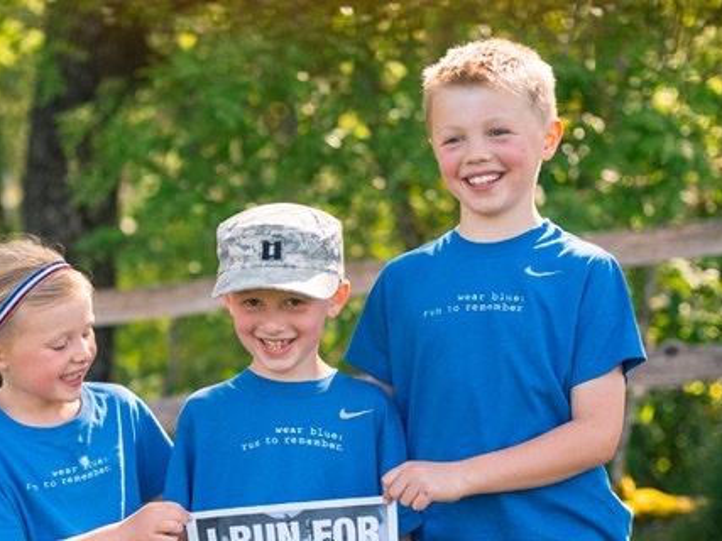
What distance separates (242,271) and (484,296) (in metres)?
0.53

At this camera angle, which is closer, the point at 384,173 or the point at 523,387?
the point at 523,387

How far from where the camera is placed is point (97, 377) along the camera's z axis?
25.0ft

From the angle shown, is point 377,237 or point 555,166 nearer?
point 555,166

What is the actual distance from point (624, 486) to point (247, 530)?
4582 mm

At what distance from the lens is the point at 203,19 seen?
6.72 metres

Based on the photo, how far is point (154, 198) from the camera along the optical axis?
6.66m

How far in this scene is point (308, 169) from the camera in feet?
22.0

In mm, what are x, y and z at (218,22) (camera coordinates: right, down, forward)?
(-738, -1288, 6479)

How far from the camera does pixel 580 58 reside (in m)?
6.23

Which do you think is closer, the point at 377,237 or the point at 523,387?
the point at 523,387

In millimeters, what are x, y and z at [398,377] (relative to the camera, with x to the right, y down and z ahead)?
(84, 242, 2830)

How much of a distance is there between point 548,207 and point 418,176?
67 cm

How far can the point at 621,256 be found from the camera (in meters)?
5.78

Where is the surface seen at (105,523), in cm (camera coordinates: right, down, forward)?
(-59, 59, 287)

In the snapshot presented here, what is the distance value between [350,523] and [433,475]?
0.66ft

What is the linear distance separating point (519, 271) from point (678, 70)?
3551 millimetres

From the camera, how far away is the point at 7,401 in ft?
9.61

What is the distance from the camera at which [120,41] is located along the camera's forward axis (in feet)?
24.4

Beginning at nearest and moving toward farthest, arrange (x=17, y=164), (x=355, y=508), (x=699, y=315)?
(x=355, y=508), (x=699, y=315), (x=17, y=164)

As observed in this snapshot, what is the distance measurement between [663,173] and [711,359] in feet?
3.55

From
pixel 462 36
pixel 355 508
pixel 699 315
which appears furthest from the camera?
pixel 699 315

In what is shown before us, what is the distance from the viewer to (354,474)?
106 inches
